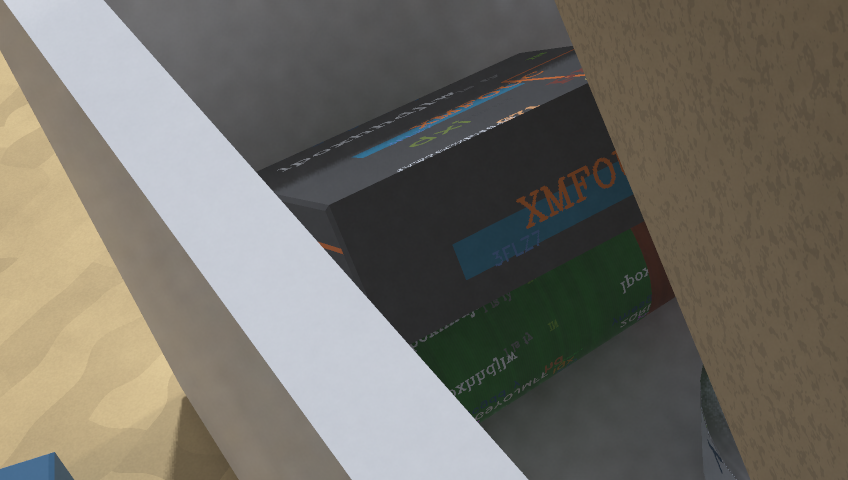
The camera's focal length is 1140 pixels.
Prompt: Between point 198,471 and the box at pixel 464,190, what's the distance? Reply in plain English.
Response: Straight-line distance, point 198,471 to the box at pixel 464,190: 152mm.

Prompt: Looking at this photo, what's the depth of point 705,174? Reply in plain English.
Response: Point 705,174 has a depth from the camera of 135mm.

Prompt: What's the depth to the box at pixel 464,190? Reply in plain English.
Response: The range from the camera to the box at pixel 464,190 is 202mm.

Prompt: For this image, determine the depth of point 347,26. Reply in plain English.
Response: Point 347,26 is at a depth of 287mm.

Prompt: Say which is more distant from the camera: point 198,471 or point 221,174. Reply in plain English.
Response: Of point 198,471 and point 221,174, the more distant from the viewpoint is point 198,471.

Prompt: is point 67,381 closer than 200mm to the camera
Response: No.

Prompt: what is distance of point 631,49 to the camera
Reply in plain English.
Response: The estimated depth of point 631,49 from the camera is 148mm.

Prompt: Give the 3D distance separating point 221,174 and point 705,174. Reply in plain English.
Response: The 3D distance between point 221,174 and point 705,174 comes to 56mm.

